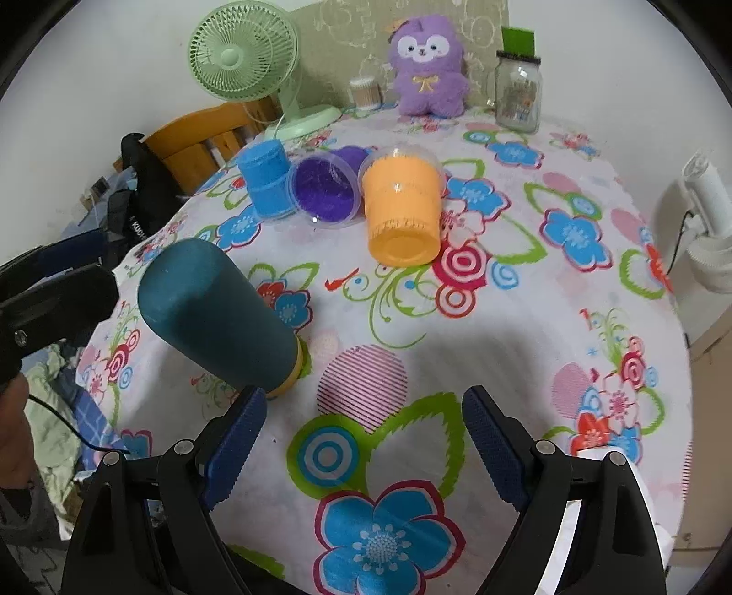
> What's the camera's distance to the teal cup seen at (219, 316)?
11.7 cm
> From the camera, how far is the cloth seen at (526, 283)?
19.2 cm
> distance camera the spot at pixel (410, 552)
11.4 cm
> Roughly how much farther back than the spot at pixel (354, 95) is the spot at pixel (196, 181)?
35.6 cm
